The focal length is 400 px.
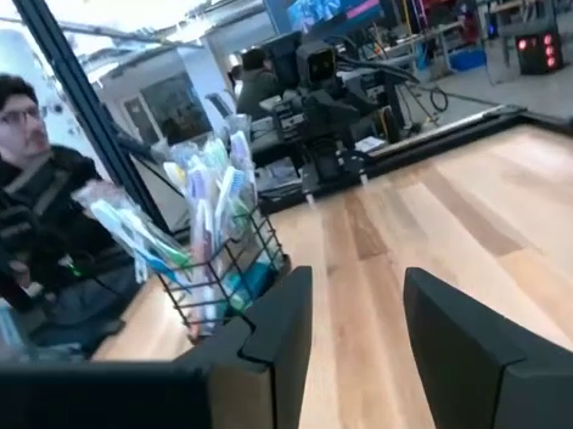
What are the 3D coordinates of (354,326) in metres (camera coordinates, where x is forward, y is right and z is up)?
(0.371, 0.065, -0.106)

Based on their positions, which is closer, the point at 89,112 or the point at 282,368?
the point at 282,368

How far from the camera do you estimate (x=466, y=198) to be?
1.685 feet

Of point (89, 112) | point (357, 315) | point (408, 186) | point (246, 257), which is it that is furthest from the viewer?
point (89, 112)

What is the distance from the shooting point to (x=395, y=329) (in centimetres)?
34.4

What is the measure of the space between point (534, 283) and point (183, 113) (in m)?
4.942

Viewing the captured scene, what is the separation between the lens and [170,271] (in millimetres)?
417

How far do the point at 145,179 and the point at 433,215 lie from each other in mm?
535

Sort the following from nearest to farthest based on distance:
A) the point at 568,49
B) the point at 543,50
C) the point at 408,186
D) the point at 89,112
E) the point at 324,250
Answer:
the point at 324,250, the point at 408,186, the point at 89,112, the point at 543,50, the point at 568,49

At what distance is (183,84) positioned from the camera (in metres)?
4.807

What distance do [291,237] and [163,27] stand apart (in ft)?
15.515

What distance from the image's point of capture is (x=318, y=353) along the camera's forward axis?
358 mm

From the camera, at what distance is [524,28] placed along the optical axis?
4274 millimetres

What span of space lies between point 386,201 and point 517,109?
344mm

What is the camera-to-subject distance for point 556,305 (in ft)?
0.969

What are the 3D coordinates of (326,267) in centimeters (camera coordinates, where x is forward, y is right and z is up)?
(49.1, 5.1, -6.7)

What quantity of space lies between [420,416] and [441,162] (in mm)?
502

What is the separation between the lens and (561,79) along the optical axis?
378.6cm

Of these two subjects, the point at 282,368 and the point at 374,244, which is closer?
the point at 282,368

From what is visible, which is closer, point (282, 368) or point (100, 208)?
point (282, 368)

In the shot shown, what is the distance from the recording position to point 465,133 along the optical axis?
71.2 centimetres

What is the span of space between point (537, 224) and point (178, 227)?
650 mm

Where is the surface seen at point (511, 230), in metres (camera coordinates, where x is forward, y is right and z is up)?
(0.409, 0.245, -0.017)
